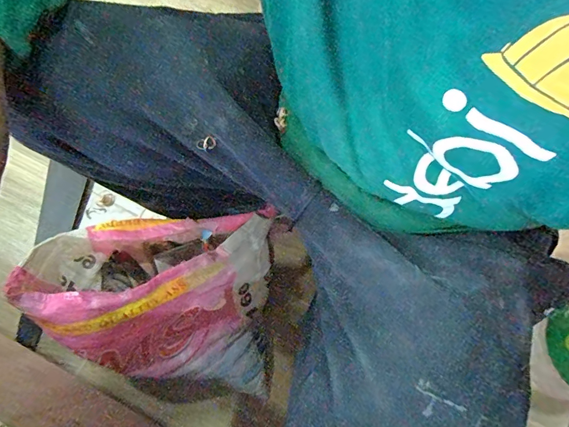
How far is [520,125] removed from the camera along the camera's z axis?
0.21 meters

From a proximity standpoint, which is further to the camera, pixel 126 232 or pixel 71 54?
pixel 126 232

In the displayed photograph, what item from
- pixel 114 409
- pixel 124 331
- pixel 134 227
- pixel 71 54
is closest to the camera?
pixel 71 54

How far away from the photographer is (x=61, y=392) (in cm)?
58.9

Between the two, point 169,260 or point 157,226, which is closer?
point 157,226

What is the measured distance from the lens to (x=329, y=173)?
397 millimetres

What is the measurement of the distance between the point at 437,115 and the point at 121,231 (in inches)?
16.77

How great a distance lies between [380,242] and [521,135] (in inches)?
6.92

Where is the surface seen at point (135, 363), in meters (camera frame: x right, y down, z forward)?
(-0.203, 0.204, 0.512)

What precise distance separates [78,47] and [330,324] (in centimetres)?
31.0

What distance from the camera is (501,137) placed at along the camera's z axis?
0.725ft

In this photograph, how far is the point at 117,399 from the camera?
2.032ft

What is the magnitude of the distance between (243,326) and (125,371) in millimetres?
182

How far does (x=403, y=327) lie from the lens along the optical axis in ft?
1.02

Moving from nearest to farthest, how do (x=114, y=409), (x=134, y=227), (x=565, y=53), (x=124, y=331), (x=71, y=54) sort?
(x=565, y=53) < (x=71, y=54) < (x=124, y=331) < (x=134, y=227) < (x=114, y=409)

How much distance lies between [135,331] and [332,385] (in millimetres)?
301

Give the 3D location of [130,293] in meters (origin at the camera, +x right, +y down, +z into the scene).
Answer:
(-0.180, 0.093, 0.438)

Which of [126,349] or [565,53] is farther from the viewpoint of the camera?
[126,349]

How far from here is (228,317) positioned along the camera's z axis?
1.915 ft

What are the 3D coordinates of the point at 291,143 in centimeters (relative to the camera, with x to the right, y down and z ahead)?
(0.6, -7.3, 40.4)

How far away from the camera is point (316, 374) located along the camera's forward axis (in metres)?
0.32

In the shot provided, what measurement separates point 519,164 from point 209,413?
1.950 ft

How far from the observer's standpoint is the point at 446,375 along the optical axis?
28.4 centimetres
